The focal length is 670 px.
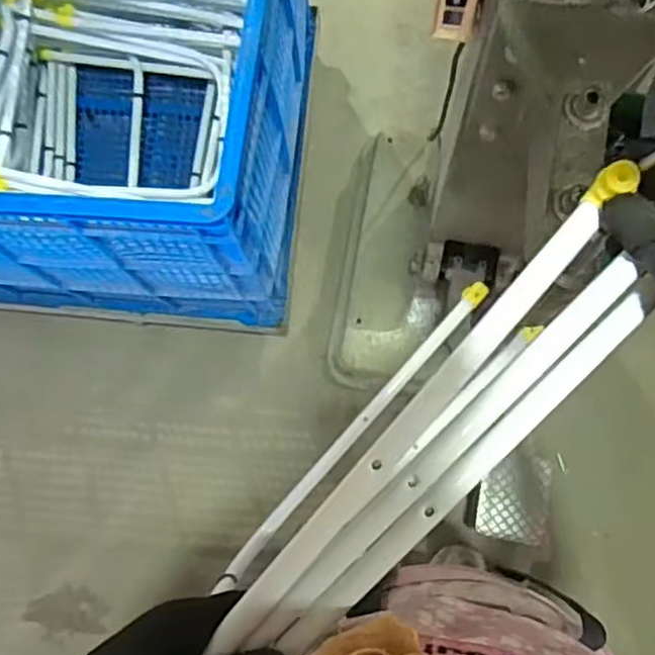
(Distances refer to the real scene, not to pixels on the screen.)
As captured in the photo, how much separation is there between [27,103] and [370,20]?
71.6 cm

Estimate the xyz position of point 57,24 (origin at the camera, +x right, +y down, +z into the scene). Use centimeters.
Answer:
(-48.9, -54.7, 134.7)

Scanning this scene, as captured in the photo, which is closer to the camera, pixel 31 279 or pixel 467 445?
pixel 467 445

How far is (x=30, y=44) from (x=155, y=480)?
842 mm

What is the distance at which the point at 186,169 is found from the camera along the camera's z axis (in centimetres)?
148.8

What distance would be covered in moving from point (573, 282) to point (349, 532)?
0.595 ft

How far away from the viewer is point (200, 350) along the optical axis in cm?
143.6

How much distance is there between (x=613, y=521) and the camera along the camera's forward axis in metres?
1.386

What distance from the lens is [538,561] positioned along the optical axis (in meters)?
1.313

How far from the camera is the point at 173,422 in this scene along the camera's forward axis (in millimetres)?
1397

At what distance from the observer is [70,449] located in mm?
1396

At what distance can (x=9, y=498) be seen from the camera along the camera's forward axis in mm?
1359

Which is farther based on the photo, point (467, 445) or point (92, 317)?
point (92, 317)

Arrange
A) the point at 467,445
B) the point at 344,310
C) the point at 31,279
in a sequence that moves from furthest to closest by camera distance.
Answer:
the point at 344,310 > the point at 31,279 > the point at 467,445

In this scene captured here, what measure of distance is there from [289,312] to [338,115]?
1.466 ft

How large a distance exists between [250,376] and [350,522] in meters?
1.102

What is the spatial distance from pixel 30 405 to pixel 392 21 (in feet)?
3.576

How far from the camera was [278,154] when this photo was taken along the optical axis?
44.00 inches

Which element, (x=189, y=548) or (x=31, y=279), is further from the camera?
(x=189, y=548)

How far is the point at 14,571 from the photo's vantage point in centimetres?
135.2

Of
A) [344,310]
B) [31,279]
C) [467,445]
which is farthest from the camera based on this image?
[344,310]

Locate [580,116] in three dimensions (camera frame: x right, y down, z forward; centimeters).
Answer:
(19.4, -15.8, 51.5)

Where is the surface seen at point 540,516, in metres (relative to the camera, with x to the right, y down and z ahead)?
(0.386, 0.344, 1.162)
